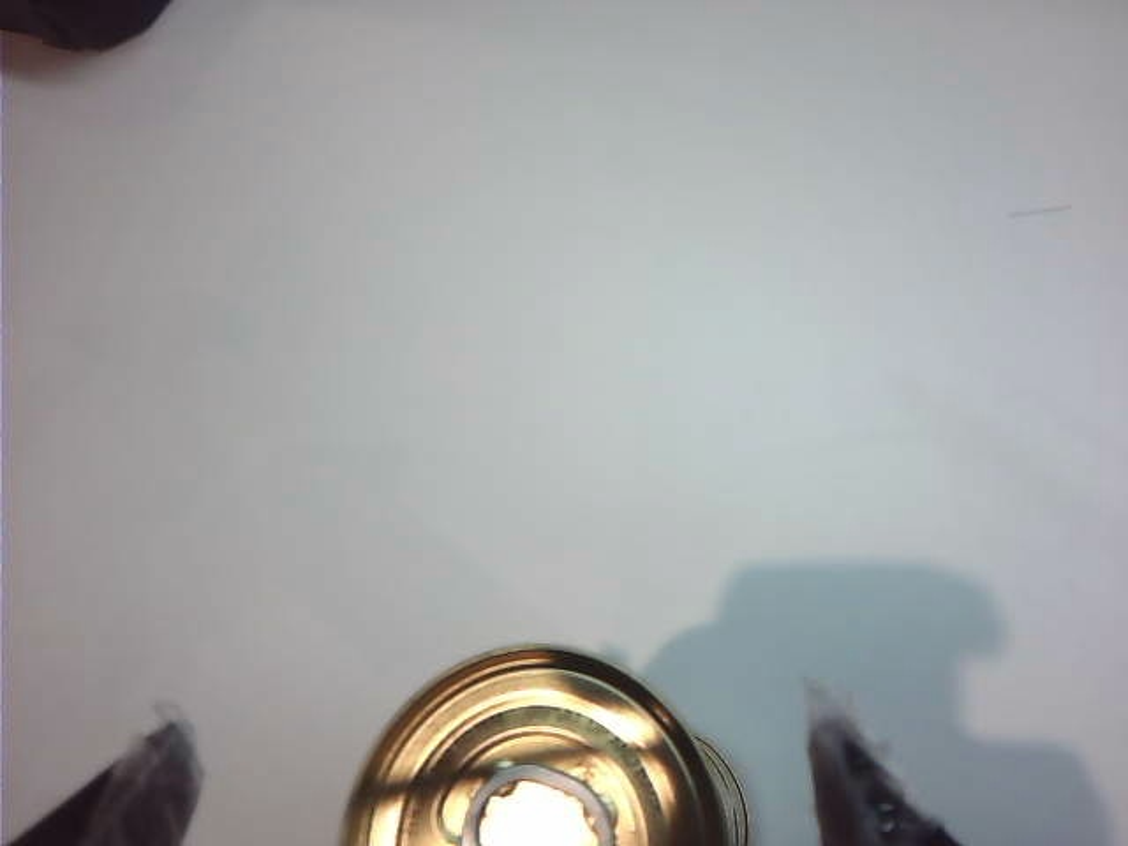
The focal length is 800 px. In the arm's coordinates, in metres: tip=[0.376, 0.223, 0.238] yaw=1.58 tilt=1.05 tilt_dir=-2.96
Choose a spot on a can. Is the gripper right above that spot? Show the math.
Can: at (534, 744)
Where the gripper would land: (564, 753)
Error right in the image ~ -0.005 m
Error up in the image ~ 0.001 m
Image right, in the arm's axes = (cos(yaw), sin(yaw)) = (cos(1.58), sin(1.58)) = (-0.009, 1.000)
Image up, in the arm's axes = (-sin(yaw), cos(yaw)) = (-1.000, -0.009)
Move = error right * image right + error up * image up = -0.005 * (-0.009, 1.000) + 0.001 * (-1.000, -0.009) = (-0.001, -0.005) m
Goal = tip + move = (0.376, 0.223) + (-0.001, -0.005) = (0.375, 0.218) m
Distance to move = sqrt((-0.001)**2 + (-0.005)**2) = 0.005 m
Lined up (within 0.02 m)? 0.005 < 0.02, so yes
